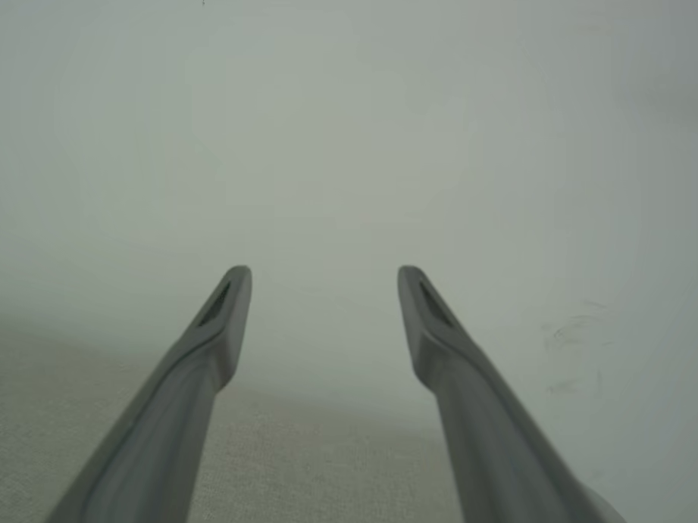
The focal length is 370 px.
Q1. Give me the depth of the surface at (61, 249). [metres]
A1. 0.646 meters.

Q2. Would you say the surface at (124, 161) sits under 0.32 meters away from the camera?
A2. No.

Q3. The surface at (63, 136) is it farther from camera than the surface at (455, 373)?
A3. Yes.

Q4. So how far away from us is the surface at (223, 322) in this picture (metres)?
A4. 0.083 meters.

Q5. Does the surface at (179, 184) fall at a range of less than 0.88 meters from the camera?
A5. Yes.

